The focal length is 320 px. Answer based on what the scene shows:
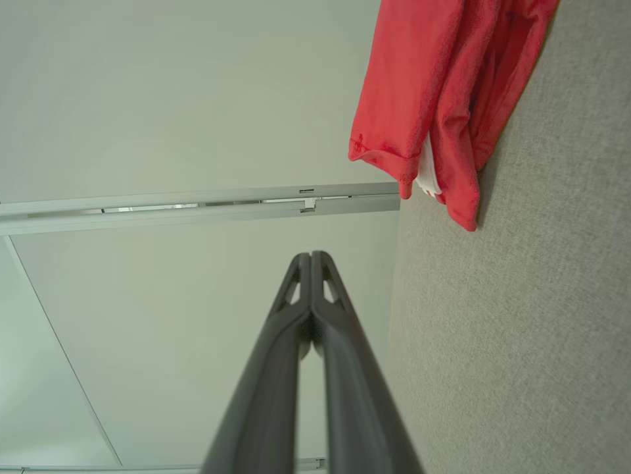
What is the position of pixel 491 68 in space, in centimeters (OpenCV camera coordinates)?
(9.2, -8.7, 16.8)

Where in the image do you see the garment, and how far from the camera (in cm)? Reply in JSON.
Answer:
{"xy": [439, 91], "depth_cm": 18.2}

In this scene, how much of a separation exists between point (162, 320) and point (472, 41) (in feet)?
1.99

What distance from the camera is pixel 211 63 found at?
44.9 centimetres

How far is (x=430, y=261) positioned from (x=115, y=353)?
2.105 feet

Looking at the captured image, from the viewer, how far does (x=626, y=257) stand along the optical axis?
4.63 inches

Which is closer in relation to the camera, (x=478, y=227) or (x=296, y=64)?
(x=478, y=227)

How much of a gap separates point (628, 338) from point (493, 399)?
0.10m

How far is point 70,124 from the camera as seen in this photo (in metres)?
0.45

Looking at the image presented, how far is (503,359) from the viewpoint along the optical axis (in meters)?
0.19

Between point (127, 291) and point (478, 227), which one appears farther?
point (127, 291)

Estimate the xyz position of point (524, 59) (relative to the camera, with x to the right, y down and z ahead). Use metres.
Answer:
(0.097, -0.083, 0.150)

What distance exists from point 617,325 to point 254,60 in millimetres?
491

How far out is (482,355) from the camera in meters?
0.21

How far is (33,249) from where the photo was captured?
1.827ft

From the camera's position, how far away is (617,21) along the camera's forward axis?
0.360 feet

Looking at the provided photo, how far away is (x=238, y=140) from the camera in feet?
1.60
